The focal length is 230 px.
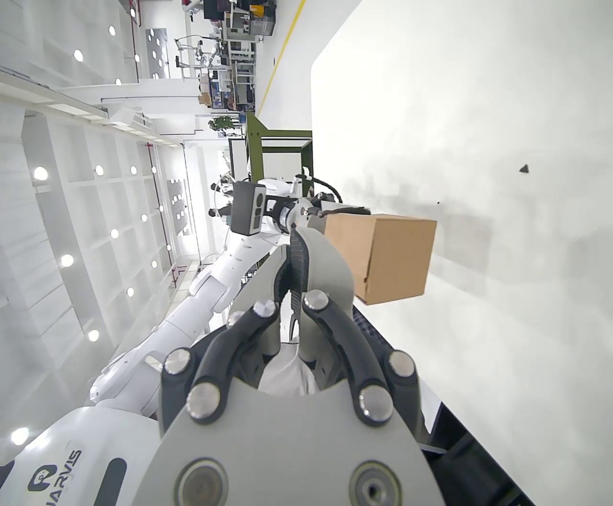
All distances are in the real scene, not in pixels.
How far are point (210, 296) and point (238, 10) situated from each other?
2988 mm

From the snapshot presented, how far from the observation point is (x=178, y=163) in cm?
561.8

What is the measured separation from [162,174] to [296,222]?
21.907 feet

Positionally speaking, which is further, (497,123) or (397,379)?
(497,123)

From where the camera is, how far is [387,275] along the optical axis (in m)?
0.218

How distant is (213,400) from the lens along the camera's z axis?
5.2 centimetres

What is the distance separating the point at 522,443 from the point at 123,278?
235.75 inches

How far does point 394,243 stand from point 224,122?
4.847 metres

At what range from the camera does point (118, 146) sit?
182.60 inches

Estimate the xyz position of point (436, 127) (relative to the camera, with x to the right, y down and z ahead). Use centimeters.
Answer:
(15.5, -13.2, 26.7)

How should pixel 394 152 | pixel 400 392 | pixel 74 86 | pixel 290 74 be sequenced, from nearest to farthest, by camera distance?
pixel 400 392 < pixel 394 152 < pixel 290 74 < pixel 74 86

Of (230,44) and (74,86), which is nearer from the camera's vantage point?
(230,44)

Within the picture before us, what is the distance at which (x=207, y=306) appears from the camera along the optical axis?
1.779 feet

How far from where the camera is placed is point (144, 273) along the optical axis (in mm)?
5232

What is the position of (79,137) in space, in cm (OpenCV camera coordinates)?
(-400.8, -175.2, 367.5)

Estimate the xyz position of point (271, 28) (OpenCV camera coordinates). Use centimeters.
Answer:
(-38.4, -226.7, 236.3)

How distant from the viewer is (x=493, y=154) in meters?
0.208

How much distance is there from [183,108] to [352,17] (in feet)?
15.199

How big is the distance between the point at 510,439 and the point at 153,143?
7.276 m

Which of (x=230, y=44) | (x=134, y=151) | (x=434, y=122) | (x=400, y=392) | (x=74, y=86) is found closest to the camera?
(x=400, y=392)

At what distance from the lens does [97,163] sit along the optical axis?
4.066 m

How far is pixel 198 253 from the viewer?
6263mm

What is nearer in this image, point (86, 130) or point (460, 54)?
point (460, 54)
